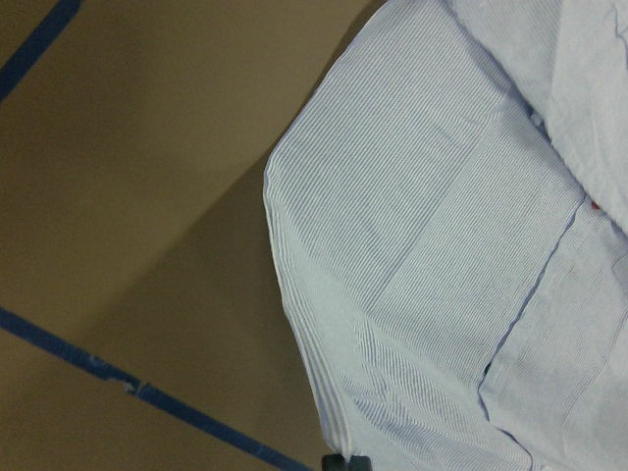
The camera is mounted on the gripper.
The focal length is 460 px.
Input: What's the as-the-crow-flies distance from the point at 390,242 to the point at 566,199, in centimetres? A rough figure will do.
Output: 18
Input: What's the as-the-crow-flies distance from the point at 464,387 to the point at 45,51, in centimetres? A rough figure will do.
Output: 37
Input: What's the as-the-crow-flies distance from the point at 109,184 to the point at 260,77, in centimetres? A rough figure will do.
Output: 11
